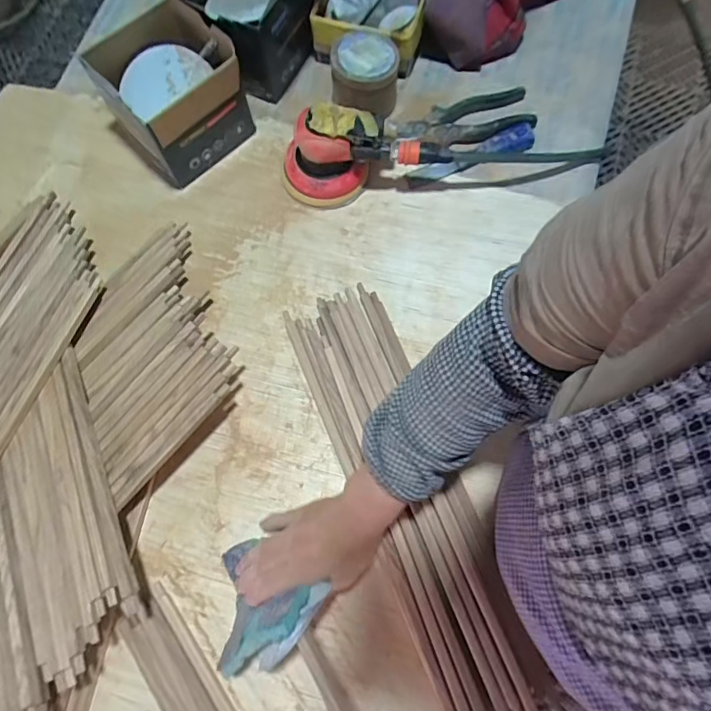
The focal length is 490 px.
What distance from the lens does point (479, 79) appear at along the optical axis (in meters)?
0.630

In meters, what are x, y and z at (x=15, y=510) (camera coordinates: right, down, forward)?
(-0.333, 0.151, 0.479)

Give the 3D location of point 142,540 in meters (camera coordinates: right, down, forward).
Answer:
(-0.221, 0.192, 0.507)

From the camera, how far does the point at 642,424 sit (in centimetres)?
21.2

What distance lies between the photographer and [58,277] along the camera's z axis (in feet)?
1.797

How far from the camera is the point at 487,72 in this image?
627mm

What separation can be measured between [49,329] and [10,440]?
0.395 feet

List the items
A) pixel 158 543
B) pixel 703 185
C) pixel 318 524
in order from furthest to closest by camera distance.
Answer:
pixel 158 543
pixel 318 524
pixel 703 185

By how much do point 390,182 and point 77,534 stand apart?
1.679 feet

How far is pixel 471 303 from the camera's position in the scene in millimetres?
559

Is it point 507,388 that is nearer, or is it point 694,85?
point 507,388

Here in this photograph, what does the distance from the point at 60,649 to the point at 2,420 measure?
0.757 ft

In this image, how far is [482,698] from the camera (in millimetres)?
438

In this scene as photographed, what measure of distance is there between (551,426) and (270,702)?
395mm

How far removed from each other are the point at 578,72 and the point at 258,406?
0.576 m

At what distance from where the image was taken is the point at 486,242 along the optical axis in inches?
22.62

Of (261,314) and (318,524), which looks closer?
(318,524)

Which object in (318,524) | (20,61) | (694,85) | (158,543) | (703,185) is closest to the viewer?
(703,185)

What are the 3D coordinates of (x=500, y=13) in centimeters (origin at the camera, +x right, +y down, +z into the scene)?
(17.6, -41.6, 59.6)

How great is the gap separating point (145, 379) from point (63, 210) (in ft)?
0.839

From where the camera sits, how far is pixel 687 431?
0.194m

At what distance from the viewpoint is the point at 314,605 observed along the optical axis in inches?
16.11
